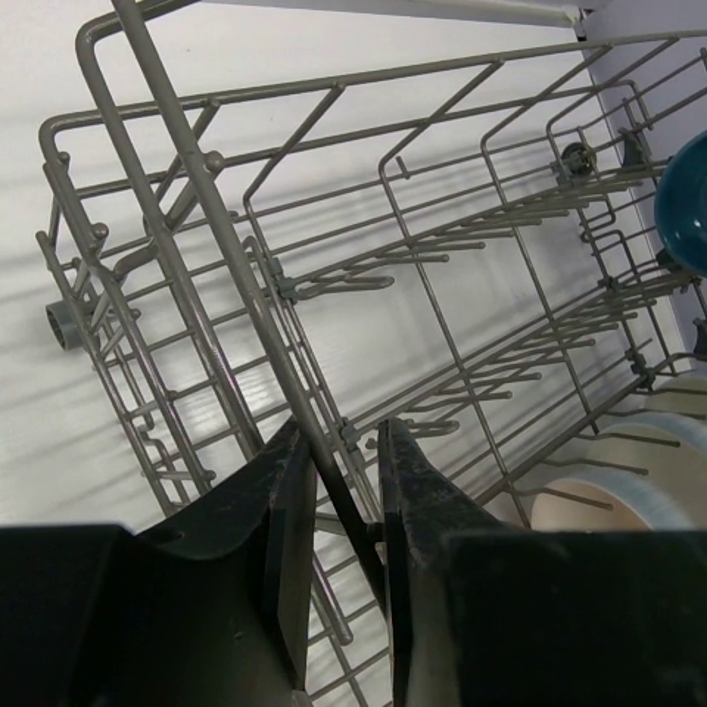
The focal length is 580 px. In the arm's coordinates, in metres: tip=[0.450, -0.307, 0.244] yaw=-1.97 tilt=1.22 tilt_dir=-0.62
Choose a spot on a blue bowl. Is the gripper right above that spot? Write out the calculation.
Blue bowl: at (706, 206)
Going straight down, the gripper lands at: (176, 477)
Gap right in the image ~ 0.328 m
Gap up in the image ~ 0.194 m
Image right, in the arm's axes = (cos(yaw), sin(yaw)) = (cos(-1.97), sin(-1.97)) = (-0.389, -0.921)
Image up, in the arm's axes = (-sin(yaw), cos(yaw)) = (0.921, -0.389)
Move = gap right * image right + gap up * image up = 0.328 * (-0.389, -0.921) + 0.194 * (0.921, -0.389) = (0.051, -0.378) m
New position = tip + move = (0.450, -0.307) + (0.051, -0.378) = (0.501, -0.685) m
Length of the move = sqrt(0.051**2 + (-0.378)**2) = 0.381 m
Lined up (within 0.02 m)? 0.381 >= 0.02, so no
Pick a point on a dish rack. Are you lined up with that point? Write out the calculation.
Dish rack: at (411, 224)
Going straight down, the gripper lands at: (176, 477)
Gap right in the image ~ 0.159 m
Gap up in the image ~ 0.196 m
Image right, in the arm's axes = (cos(yaw), sin(yaw)) = (cos(-1.97), sin(-1.97)) = (-0.389, -0.921)
Image up, in the arm's axes = (-sin(yaw), cos(yaw)) = (0.921, -0.389)
Move = gap right * image right + gap up * image up = 0.159 * (-0.389, -0.921) + 0.196 * (0.921, -0.389) = (0.119, -0.223) m
New position = tip + move = (0.450, -0.307) + (0.119, -0.223) = (0.569, -0.530) m
Length of the move = sqrt(0.119**2 + (-0.223)**2) = 0.253 m
Lined up (within 0.02 m)? 0.253 >= 0.02, so no
